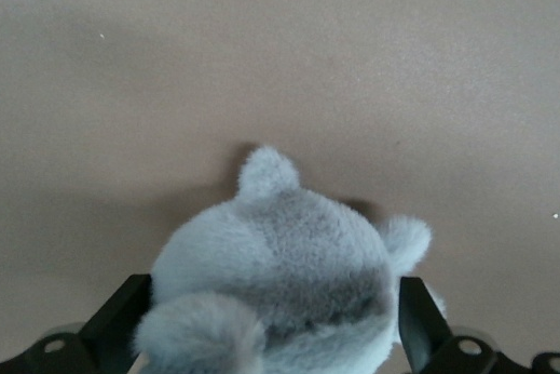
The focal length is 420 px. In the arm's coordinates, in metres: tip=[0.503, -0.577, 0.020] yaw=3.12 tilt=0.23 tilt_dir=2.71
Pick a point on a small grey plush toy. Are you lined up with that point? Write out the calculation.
Small grey plush toy: at (277, 278)
Going straight down, the gripper lands at: (276, 300)
Offset right in the picture: about -0.004 m
Offset up in the picture: about 0.026 m
Picture right, in the arm's axes = (cos(yaw), sin(yaw)) = (cos(3.12), sin(3.12)) = (-1.000, 0.022)
Picture up, in the arm's axes = (-sin(yaw), cos(yaw)) = (-0.022, -1.000)
Move = offset right * picture right + offset up * picture up = -0.004 * (-1.000, 0.022) + 0.026 * (-0.022, -1.000) = (0.003, -0.026) m
New position = tip + move = (0.503, -0.577) + (0.003, -0.026) = (0.506, -0.603) m
Distance to move = sqrt(0.003^2 + (-0.026)^2) = 0.026 m
Lined up (within 0.02 m)? 0.026 >= 0.02, so no
